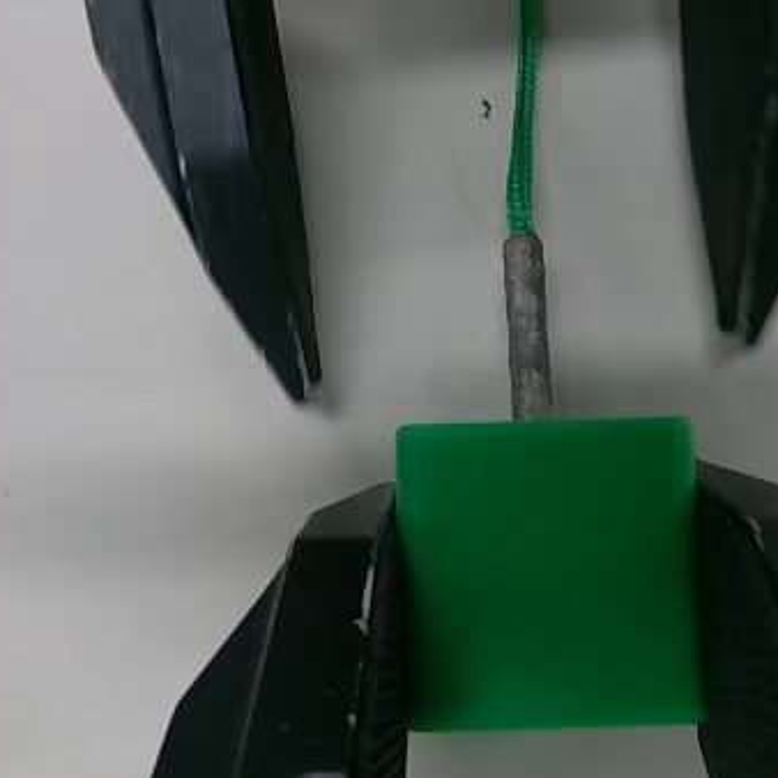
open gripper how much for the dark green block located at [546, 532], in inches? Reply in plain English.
The width of the dark green block located at [546, 532] is 1.0in.

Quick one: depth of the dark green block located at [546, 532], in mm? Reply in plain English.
Measured from the camera, the dark green block located at [546, 532] is 81mm away.

